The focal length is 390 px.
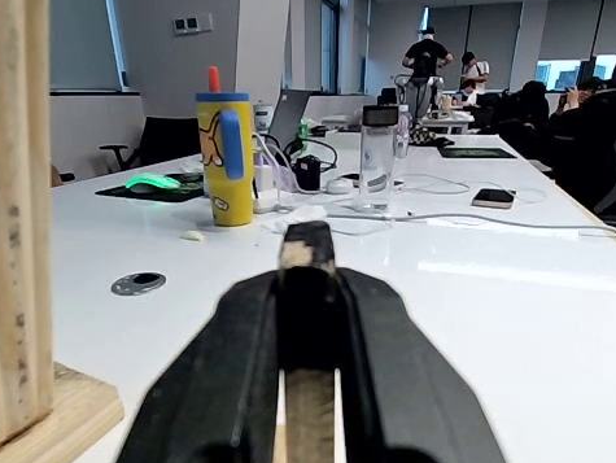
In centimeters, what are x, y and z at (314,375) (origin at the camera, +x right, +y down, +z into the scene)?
(0.2, 3.3, 8.8)

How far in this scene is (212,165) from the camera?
2.117ft

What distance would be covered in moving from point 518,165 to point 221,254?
103.4 centimetres

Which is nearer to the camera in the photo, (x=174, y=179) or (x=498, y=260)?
(x=498, y=260)

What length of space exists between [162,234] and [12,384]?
451 millimetres

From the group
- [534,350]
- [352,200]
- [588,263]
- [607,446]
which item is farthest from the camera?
[352,200]

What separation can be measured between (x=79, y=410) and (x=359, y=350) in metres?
0.23

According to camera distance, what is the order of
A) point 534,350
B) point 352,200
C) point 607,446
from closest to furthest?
point 607,446, point 534,350, point 352,200

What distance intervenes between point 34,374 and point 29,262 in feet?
0.22

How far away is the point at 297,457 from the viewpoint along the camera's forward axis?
9.2 cm

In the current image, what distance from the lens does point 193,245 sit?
1.896ft

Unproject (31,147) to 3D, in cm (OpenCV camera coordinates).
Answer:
(-11.5, -3.5, 16.4)

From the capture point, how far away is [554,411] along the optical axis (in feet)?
0.84

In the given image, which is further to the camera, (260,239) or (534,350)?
(260,239)

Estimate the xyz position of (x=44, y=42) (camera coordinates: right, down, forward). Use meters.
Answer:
(-0.103, -0.074, 0.159)

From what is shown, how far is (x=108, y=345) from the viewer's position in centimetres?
32.8

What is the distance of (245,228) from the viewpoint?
0.66 metres

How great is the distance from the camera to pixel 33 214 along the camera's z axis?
173 millimetres

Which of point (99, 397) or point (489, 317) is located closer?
point (99, 397)

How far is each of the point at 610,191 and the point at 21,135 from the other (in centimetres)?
187.0

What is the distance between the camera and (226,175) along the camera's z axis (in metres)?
0.63

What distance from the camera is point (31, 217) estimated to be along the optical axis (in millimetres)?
173

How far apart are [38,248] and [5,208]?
2.5 centimetres
